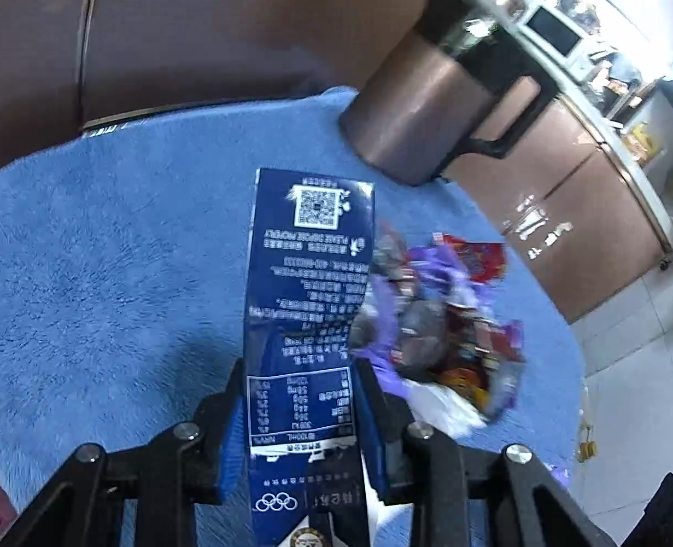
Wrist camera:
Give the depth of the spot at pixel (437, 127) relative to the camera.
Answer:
about 34.5cm
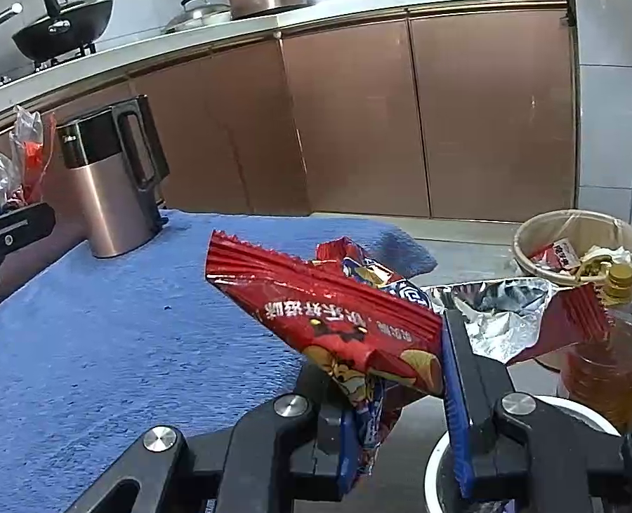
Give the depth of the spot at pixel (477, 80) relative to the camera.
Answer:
about 102.7cm
